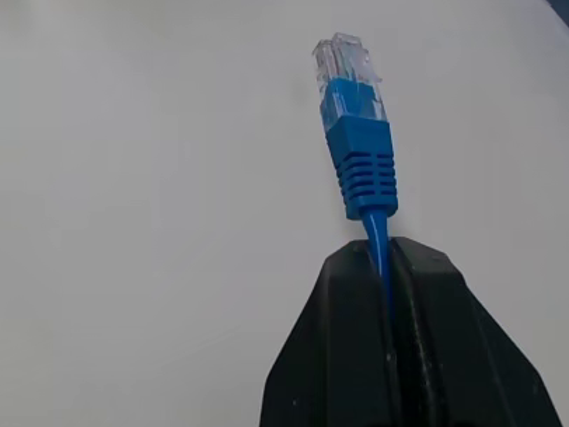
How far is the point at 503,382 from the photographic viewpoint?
0.062m

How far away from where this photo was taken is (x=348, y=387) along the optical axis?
6.1 centimetres

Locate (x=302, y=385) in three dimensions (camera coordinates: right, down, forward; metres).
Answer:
(0.002, 0.020, 0.065)

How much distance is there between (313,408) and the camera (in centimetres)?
6.1

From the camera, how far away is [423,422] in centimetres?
6.2

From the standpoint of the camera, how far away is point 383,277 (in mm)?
83

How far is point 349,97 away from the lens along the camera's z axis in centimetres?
11.5

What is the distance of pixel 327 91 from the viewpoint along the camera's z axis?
12.0 cm

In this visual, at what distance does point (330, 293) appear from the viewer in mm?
76

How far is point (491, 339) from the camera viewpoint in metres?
0.068

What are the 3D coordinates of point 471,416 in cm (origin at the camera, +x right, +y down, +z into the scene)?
(2.0, 2.2, 5.7)
